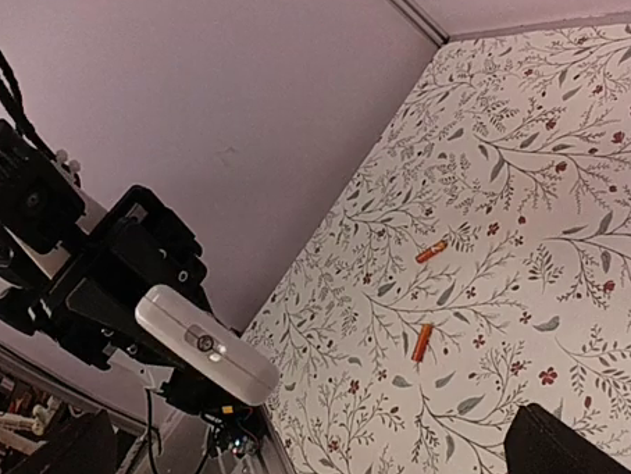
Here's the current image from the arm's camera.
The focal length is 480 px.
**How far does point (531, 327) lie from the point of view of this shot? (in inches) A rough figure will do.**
16 inches from the camera.

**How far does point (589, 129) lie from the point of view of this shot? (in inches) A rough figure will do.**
18 inches from the camera.

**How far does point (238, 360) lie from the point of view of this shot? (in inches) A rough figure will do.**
6 inches from the camera.

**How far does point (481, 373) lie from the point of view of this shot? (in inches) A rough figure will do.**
17 inches from the camera.

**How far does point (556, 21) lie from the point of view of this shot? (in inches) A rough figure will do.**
23 inches from the camera.

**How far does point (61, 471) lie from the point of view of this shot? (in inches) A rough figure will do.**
3 inches from the camera.

